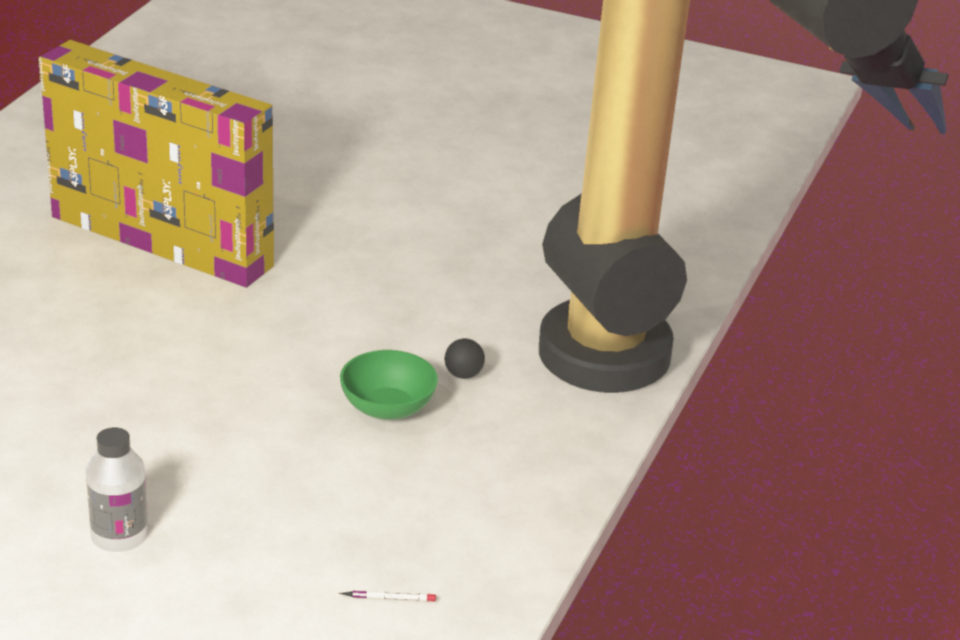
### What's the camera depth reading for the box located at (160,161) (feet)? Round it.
Approx. 7 feet.

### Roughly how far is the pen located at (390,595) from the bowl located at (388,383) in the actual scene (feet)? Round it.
Approx. 1 foot.

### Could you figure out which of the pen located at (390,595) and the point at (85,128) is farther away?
The point at (85,128).

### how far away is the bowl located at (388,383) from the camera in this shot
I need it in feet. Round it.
Approx. 7 feet.

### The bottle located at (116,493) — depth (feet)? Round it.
Approx. 6 feet.

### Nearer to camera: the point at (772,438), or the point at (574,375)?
The point at (574,375).

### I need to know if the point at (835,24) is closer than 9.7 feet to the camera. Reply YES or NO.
YES.

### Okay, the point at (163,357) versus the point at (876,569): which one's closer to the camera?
The point at (163,357).

